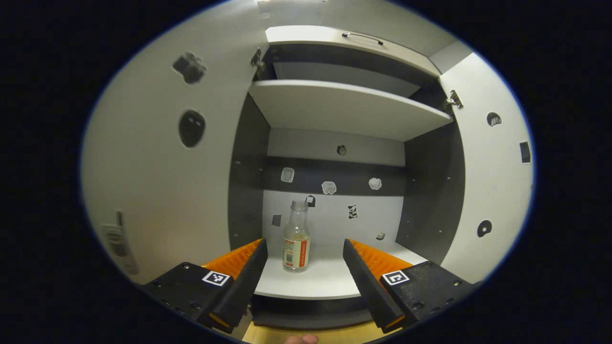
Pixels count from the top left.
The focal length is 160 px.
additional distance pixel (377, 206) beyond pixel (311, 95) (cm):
18
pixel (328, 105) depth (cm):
31
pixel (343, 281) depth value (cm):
25
